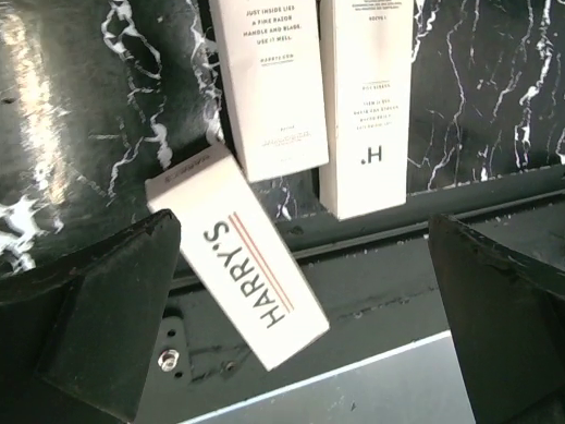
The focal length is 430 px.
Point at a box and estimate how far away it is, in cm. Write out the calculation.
Location: (236, 252)
Opposite edges: (201, 279), (278, 234)
Size in pixels = √((278 - 201)² + (279 - 234)²) = 89 px
Actual size ≈ 5.8 cm
Depth = focal length × actual size / size in pixels = 430 × 5.8 / 89 = 28.0 cm
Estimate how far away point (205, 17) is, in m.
0.257
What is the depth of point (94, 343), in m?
0.088
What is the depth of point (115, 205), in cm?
27.3
